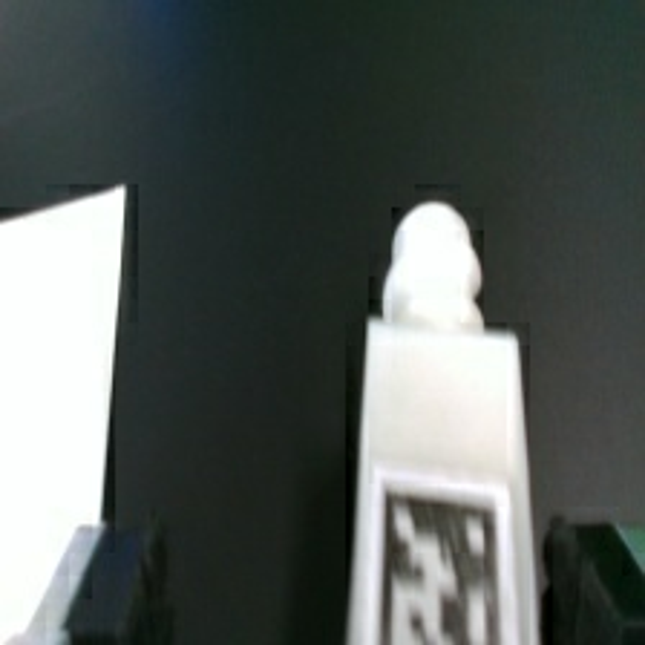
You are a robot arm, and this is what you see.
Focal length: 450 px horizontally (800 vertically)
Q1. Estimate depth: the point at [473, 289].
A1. Roughly 10.9 centimeters

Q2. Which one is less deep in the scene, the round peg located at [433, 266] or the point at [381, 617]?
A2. The point at [381, 617]

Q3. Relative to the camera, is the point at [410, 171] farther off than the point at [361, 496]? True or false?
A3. True

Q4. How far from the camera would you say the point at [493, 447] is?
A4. Roughly 8.3 centimeters

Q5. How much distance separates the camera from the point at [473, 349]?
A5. Roughly 8.9 centimeters

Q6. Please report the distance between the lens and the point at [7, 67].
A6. Roughly 18.5 centimeters

